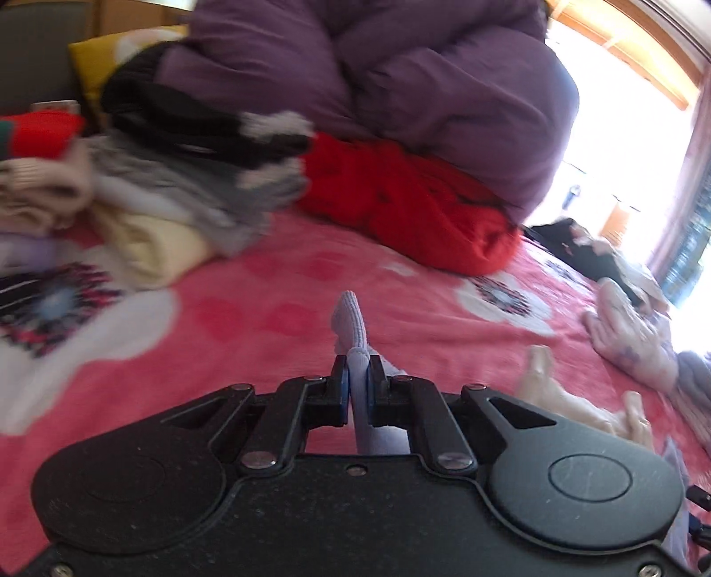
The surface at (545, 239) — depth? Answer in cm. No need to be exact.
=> Depth: 107 cm.
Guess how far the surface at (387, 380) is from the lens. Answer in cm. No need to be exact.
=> About 11 cm.
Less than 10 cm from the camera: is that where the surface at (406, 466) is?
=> Yes.
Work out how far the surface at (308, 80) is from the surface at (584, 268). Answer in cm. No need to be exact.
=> Best guess: 97 cm.
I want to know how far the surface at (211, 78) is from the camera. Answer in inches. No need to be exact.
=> Close to 15 in.
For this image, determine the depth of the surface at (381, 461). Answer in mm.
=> It's roughly 62 mm from the lens.
